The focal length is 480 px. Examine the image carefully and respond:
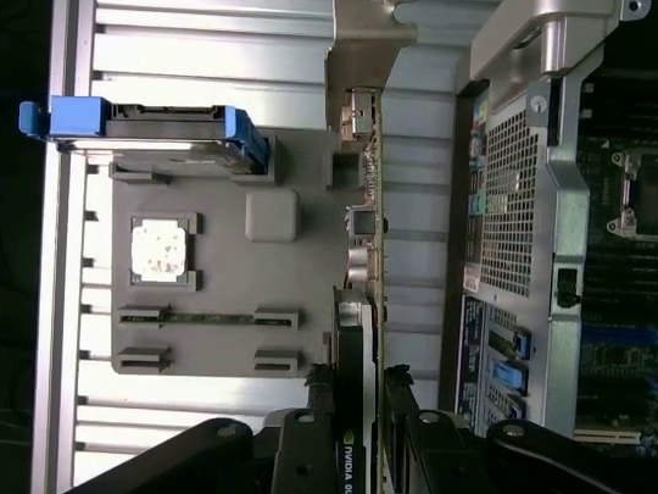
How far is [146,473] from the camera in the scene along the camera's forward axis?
0.085 meters

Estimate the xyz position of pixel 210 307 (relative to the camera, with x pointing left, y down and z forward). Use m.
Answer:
(0.100, 0.051, 0.406)

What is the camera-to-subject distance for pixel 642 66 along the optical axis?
1.202 feet

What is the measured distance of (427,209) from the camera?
40.7cm

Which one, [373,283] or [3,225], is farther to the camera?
[3,225]

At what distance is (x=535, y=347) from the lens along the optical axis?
0.256 metres

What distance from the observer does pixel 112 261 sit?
1.322ft

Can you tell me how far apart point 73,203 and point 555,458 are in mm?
419

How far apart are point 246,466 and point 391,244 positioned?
32.4 cm

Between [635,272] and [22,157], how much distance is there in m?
1.398

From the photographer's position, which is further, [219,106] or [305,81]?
[305,81]

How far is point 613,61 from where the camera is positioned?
14.12 inches

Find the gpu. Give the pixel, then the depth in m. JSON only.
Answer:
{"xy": [364, 305], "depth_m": 0.146}

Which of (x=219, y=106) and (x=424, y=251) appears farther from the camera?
(x=424, y=251)

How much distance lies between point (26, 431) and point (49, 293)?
1158 mm

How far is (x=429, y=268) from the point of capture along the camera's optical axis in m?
0.409

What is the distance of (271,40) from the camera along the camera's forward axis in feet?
1.323

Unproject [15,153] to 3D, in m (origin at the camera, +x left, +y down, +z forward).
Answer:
(0.832, -0.249, 1.259)
